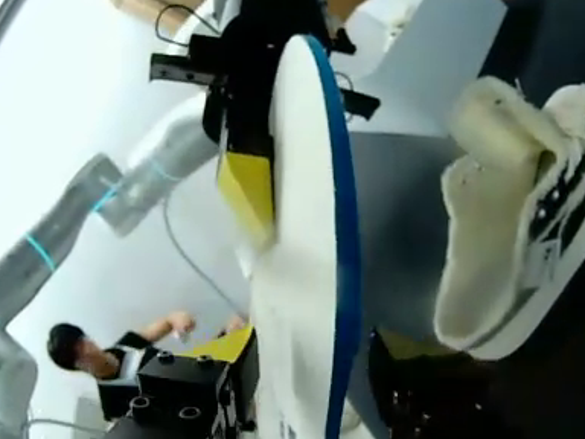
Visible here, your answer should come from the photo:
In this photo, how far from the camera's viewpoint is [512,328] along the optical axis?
0.610 feet

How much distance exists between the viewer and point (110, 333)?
1569mm

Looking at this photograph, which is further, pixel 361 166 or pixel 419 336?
pixel 361 166

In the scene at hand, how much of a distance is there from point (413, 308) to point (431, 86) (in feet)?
0.94

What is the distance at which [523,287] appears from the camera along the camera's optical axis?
0.571 ft

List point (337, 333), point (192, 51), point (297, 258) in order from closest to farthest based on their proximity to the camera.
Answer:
point (337, 333) → point (297, 258) → point (192, 51)

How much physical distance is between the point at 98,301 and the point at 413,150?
172.7 cm

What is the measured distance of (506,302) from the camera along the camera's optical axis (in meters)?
0.17

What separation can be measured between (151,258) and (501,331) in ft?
5.34

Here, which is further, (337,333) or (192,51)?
(192,51)

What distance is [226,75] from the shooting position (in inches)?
6.08

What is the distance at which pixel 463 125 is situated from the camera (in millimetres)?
204

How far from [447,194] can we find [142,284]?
5.469 ft

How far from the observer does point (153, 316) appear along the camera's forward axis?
1.63 meters

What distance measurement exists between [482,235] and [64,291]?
1.90 metres

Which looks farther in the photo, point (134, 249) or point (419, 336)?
point (134, 249)

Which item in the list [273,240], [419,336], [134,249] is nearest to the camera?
[273,240]

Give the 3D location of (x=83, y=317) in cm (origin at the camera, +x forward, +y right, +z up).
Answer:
(149.0, -119.5, -55.4)

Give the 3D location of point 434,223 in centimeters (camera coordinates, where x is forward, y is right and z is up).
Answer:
(35.4, 16.7, -0.5)

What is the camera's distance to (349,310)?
7.0cm

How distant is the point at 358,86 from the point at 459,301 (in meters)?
0.32

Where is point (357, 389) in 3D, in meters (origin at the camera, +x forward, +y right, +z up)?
(0.331, 0.072, -0.197)

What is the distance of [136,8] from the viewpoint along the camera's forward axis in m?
1.16
